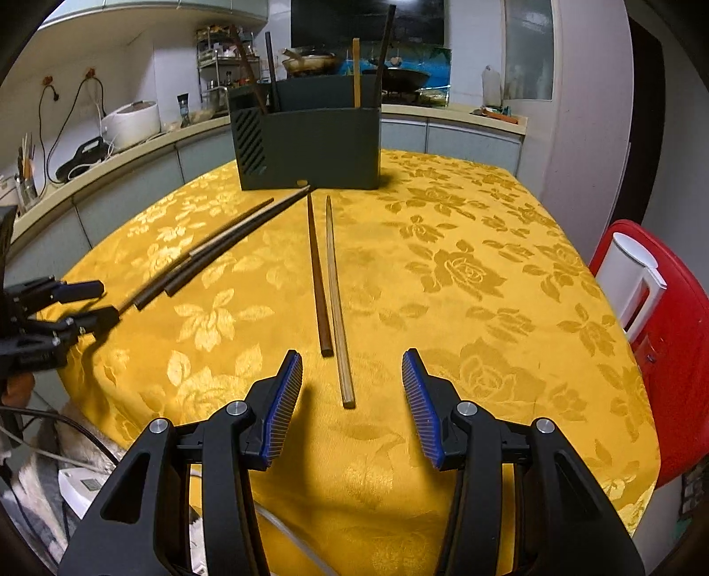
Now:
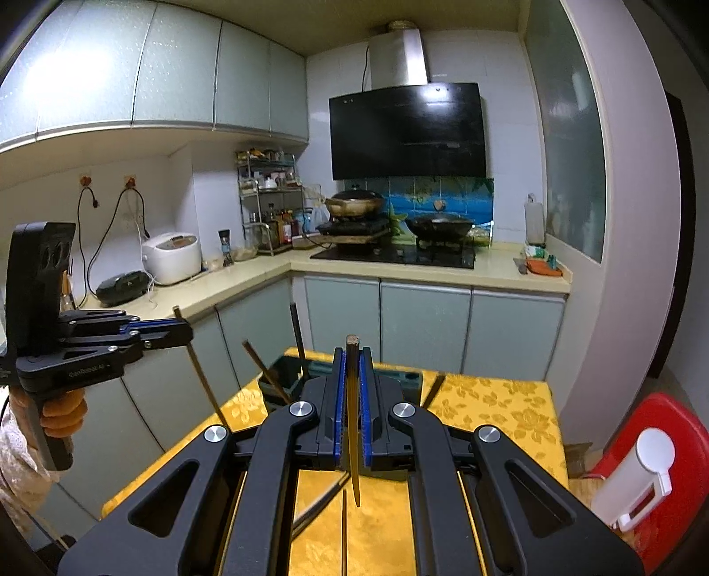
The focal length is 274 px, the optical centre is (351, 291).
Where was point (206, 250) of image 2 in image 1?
[164, 116]
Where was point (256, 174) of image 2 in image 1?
[215, 45]
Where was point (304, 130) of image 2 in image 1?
[264, 11]
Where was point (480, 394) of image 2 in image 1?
[441, 162]
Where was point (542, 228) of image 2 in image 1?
[499, 93]
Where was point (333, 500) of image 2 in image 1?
[297, 202]
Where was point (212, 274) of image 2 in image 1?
[171, 132]
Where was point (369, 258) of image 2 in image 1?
hidden
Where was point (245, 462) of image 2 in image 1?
on the gripper
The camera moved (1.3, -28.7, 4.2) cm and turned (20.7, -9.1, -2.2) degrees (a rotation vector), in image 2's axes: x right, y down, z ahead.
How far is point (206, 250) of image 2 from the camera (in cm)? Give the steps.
In image 1: (164, 116)
Lens distortion: too large to triangulate
Depth by eye ≈ 122.0 cm
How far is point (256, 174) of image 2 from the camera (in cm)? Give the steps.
In image 1: (215, 45)
Lens distortion: too large to triangulate
Depth by eye ≈ 130.6 cm
